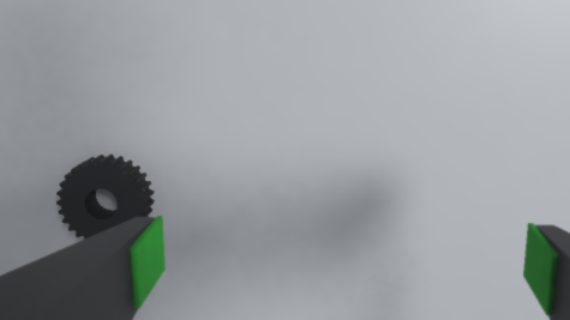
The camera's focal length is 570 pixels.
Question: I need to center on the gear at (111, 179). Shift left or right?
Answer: Looks like left.

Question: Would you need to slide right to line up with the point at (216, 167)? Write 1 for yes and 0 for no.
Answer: 0

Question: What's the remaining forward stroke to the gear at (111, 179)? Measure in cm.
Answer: About 7.0 cm along the axis.

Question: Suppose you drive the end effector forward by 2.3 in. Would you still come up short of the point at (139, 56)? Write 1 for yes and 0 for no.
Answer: 1

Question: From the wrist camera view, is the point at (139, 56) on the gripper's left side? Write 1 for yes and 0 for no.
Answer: 1

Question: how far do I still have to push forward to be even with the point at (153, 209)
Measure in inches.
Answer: I'd say 3.1 in.

